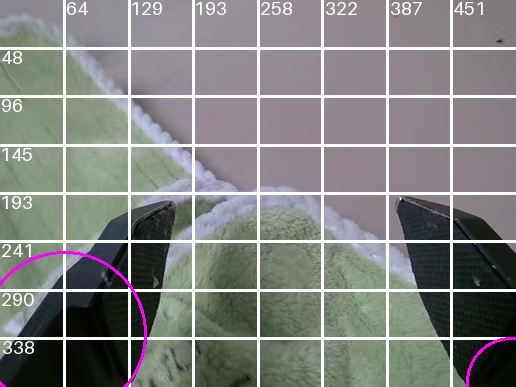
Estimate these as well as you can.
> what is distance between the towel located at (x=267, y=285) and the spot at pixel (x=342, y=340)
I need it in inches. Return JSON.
{"value_in": 1.2}
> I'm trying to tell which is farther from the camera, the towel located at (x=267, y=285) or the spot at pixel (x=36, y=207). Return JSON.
{"value": "spot at pixel (x=36, y=207)"}
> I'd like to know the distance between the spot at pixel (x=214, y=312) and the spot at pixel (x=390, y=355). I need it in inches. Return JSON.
{"value_in": 2.5}
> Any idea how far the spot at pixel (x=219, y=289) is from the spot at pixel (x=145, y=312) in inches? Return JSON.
{"value_in": 1.5}
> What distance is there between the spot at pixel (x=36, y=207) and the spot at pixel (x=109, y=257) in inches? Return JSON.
{"value_in": 5.3}
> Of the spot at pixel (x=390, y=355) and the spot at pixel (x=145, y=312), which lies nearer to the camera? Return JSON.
{"value": "spot at pixel (x=145, y=312)"}
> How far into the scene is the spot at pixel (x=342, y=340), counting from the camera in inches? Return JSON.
{"value_in": 4.1}
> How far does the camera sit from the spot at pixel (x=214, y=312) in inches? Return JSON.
{"value_in": 4.3}
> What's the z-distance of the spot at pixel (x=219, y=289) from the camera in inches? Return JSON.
{"value_in": 4.4}
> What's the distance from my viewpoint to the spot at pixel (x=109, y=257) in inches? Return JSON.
{"value_in": 2.6}
